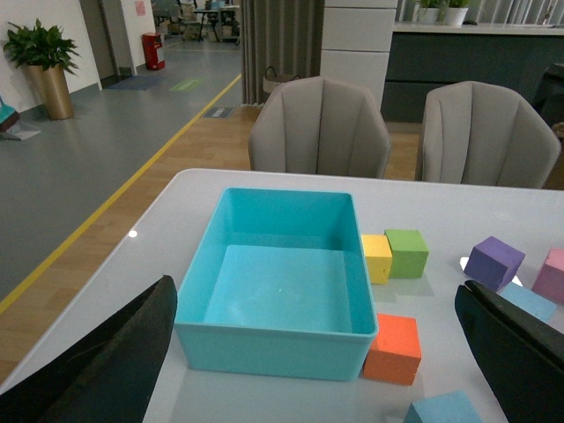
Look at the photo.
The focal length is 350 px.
Input: Move the jaws to point at the orange cube at (x=392, y=361): how far each way?
a: left: 124 mm / down: 290 mm
b: right: 124 mm / down: 290 mm
c: left: 124 mm / up: 290 mm
d: right: 124 mm / up: 290 mm
Output: b
Input: What's the remaining forward stroke to the orange cube at (x=392, y=361)?
a: 377 mm
b: 53 mm
c: 102 mm
d: 196 mm
Output: d
